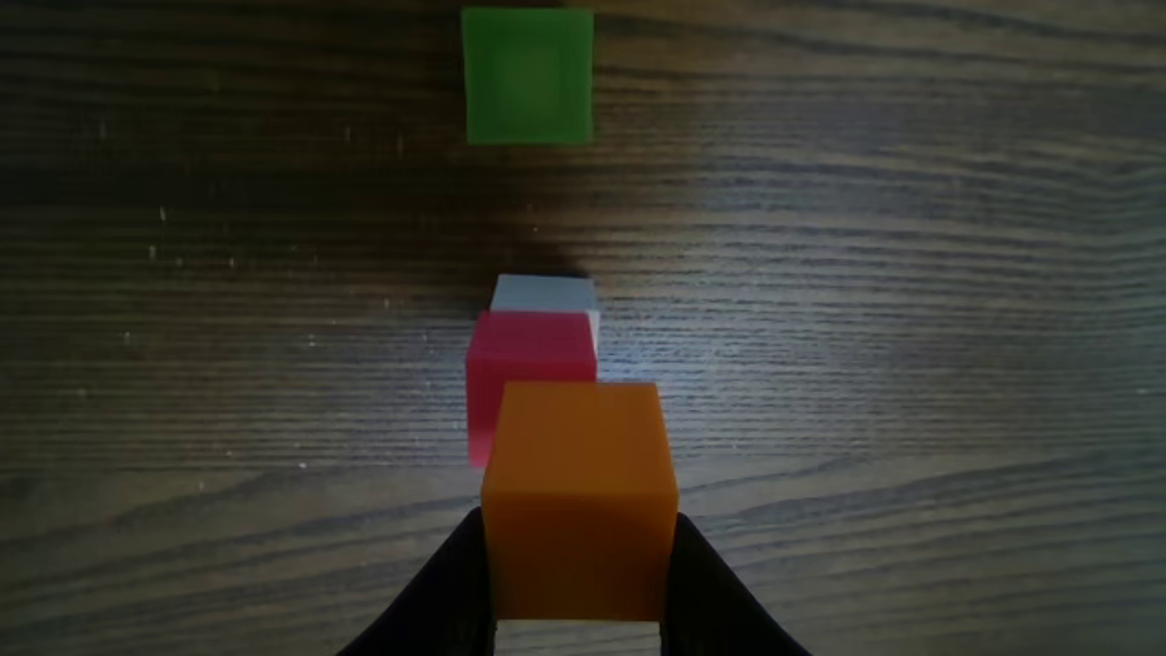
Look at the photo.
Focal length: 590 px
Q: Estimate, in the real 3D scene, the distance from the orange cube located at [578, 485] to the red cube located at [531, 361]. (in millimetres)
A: It's about 37 mm.
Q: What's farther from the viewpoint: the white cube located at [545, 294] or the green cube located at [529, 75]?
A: I think the white cube.
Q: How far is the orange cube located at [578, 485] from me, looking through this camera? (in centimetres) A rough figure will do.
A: Maybe 8 cm.
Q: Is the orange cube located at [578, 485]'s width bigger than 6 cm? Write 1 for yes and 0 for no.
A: 0
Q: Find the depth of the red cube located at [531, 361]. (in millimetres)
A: That's 113 mm.
